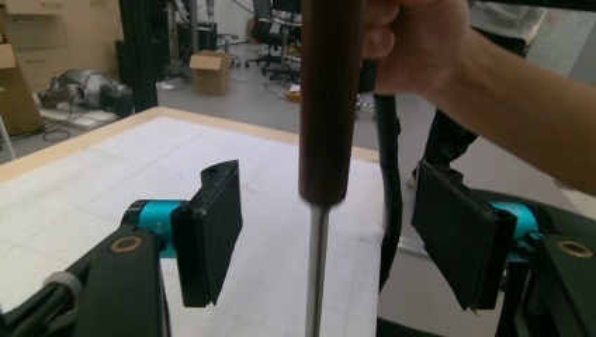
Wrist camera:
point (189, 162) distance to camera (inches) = 20.5
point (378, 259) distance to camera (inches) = 14.3
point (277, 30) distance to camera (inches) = 161.2
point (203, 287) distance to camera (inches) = 2.9
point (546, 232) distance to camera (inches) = 2.9
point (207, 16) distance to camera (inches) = 140.5
